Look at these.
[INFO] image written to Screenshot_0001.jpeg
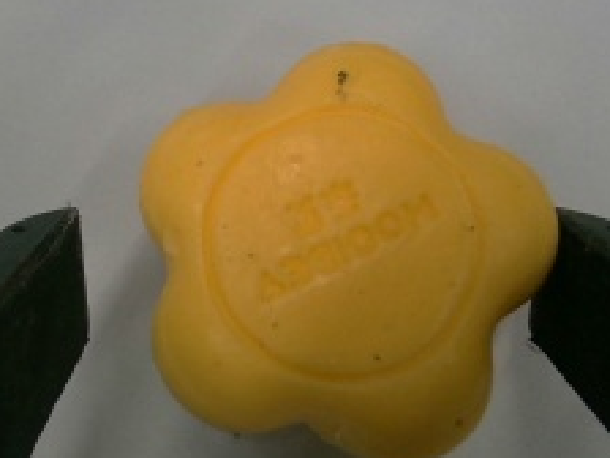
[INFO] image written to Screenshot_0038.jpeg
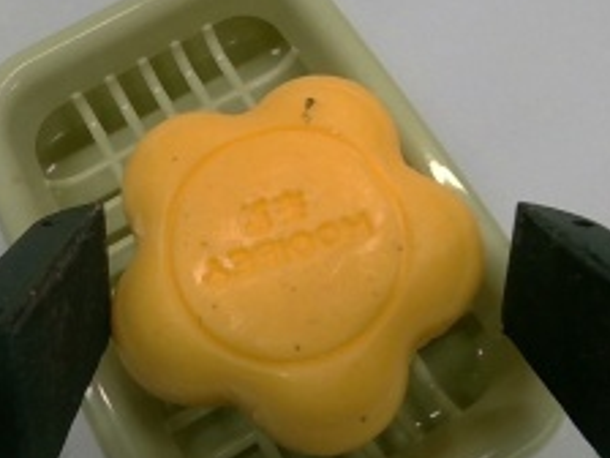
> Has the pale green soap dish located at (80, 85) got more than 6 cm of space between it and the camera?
Yes
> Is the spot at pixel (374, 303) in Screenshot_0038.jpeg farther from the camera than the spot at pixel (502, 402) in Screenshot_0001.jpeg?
No
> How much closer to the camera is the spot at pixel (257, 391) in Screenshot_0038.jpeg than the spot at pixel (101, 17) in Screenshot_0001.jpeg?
3.5 cm
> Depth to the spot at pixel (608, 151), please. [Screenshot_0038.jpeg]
15.8 cm
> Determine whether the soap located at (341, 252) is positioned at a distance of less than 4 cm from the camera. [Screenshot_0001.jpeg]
No
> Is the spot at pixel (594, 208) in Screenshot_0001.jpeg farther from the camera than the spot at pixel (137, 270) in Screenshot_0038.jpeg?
Yes
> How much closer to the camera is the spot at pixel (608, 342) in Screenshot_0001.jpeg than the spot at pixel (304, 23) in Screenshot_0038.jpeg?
4.7 cm
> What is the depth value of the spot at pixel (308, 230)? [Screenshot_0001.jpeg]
8.5 cm
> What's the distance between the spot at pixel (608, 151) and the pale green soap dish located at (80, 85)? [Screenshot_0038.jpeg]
13.2 cm
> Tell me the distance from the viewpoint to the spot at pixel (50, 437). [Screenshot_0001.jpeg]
11.2 cm
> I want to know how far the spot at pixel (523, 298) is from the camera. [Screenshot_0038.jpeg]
9.3 cm
